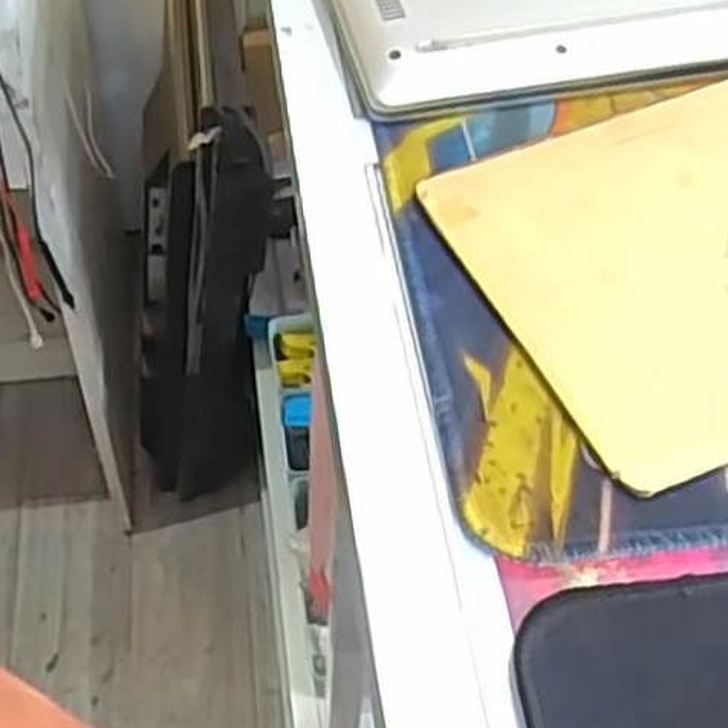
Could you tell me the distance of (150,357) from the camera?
4.001ft

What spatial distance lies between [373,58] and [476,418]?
160 mm

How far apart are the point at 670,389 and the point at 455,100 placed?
0.466ft

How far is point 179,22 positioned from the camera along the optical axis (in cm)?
123.4

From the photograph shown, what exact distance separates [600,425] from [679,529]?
0.037 meters

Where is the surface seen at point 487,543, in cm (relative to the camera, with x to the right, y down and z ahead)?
(3.4, 4.9, 31.2)

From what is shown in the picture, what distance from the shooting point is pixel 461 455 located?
327mm

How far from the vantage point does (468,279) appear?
1.205 ft

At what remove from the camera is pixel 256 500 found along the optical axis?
56.89 inches

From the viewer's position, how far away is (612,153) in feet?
1.304

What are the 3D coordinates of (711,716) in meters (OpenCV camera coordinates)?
(0.086, 0.087, 0.287)

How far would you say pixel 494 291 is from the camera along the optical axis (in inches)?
14.25

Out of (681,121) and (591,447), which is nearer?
(591,447)

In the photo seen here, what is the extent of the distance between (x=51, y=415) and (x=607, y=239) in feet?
4.242

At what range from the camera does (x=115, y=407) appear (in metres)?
1.458

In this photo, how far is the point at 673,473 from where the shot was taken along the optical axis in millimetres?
324

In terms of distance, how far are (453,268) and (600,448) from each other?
81 mm

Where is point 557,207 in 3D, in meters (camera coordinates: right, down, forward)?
(0.067, -0.056, 0.378)

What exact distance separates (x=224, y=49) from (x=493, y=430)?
106.6 centimetres
